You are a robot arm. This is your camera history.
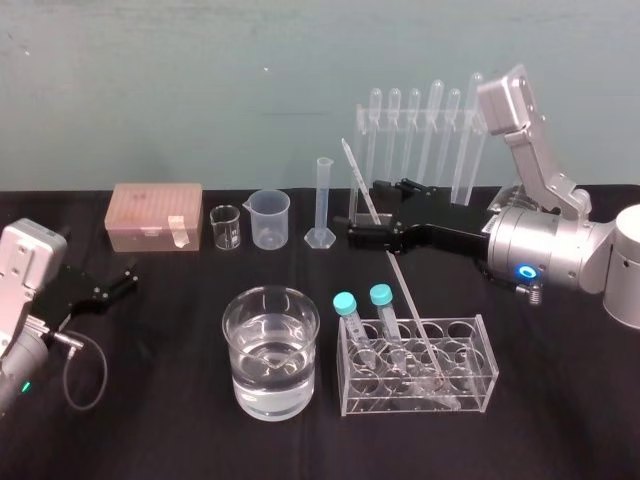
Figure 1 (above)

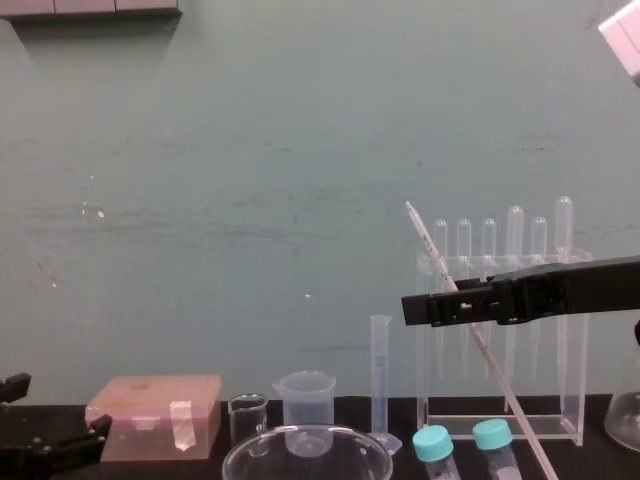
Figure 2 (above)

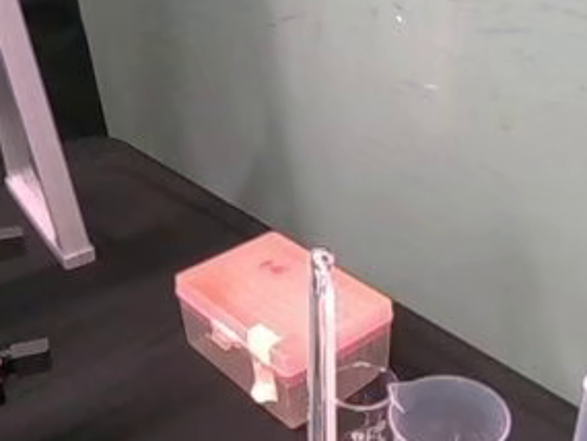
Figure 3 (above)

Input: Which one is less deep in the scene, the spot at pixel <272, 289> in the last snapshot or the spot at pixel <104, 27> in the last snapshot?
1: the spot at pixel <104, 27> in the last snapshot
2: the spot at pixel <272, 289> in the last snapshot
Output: 2
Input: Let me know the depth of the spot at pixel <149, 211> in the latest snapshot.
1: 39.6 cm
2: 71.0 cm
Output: 2
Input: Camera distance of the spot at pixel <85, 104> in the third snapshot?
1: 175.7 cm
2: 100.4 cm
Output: 2
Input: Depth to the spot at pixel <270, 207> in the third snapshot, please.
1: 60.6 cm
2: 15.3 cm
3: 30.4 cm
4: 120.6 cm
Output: 4
